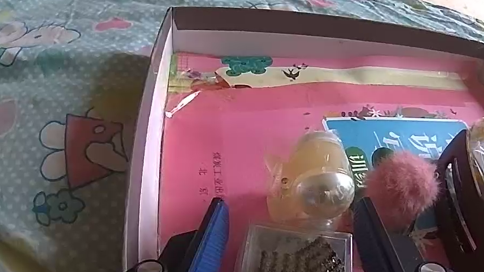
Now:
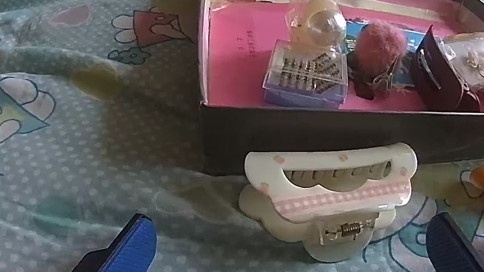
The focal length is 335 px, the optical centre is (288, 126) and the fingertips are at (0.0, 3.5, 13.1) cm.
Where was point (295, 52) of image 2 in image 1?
[277, 235]
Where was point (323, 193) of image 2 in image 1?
out of view
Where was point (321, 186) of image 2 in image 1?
out of view
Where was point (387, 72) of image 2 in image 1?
[406, 230]
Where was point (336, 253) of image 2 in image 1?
out of view
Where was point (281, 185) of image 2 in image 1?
out of view
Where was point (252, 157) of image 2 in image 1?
out of view
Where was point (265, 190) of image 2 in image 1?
out of view
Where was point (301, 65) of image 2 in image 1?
[286, 262]
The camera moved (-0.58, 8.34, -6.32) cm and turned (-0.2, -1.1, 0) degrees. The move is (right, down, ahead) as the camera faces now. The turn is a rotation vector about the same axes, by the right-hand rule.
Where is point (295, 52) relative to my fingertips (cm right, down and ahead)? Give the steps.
Match in image 1: (277, 235)
Lens distortion: small
Without the rotation = (277, 235) rotated by (0.2, 1.1, 0) degrees = (283, 234)
Shift in y = 234 − 52 = 182 px
Pixels from centre = 234 − 126 = 108 px
Depth = (focal length × move down − pixels from centre × move ahead) ÷ shift = (335 × 8.34 − 108 × (-6.32)) ÷ 182 = (2793.9 − (-682.56)) ÷ 182 = 3476.46 ÷ 182 = 19.1 cm
Right of the camera = (x − centre x) × depth ÷ focal length = (295 − 288) × 19.1 ÷ 335 = 0.4 cm
Down from the camera = (y − centre y) × depth ÷ focal length = (52 − 126) × 19.1 ÷ 335 = -4.2 cm
From the fingertips = (right, down, depth) − fingertips = (0.4, -4.2, 19.1) − (0.0, 3.5, 13.1) = (0.4, -7.7, 6.0) cm
Between the fingers? no
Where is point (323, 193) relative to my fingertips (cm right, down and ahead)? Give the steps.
Match in image 1: out of view, so can't triangulate
Estimated depth ≈ 12.3 cm
Right of the camera = (x − centre x) × depth ÷ focal length = (323 − 288) × 12.3 ÷ 335 = 1.3 cm
Down from the camera = (y − centre y) × depth ÷ focal length = (193 − 126) × 12.3 ÷ 335 = 2.5 cm
From the fingertips = (right, down, depth) − fingertips = (1.3, 2.5, 12.3) − (0.0, 3.5, 13.1) = (1.3, -1.0, -0.8) cm
Between the fingers? maybe
